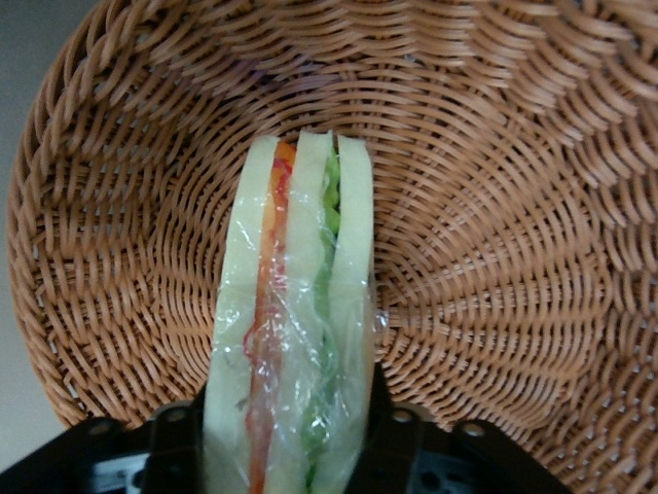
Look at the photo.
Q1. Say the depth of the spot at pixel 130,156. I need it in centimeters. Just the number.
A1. 17.5

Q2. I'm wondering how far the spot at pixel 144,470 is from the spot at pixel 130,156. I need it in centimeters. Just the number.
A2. 13.5

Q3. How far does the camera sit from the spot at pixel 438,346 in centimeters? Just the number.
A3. 19.6

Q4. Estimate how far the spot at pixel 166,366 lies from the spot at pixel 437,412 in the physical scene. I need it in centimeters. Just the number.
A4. 14.7

